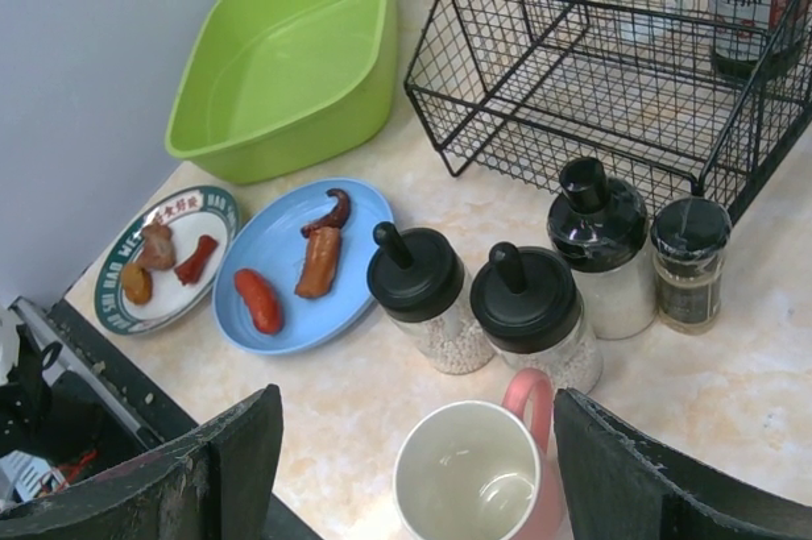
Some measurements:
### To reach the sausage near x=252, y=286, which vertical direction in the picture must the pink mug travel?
up

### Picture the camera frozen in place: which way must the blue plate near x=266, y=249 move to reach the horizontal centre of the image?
right

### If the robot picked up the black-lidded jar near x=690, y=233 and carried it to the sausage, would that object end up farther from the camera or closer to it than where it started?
farther

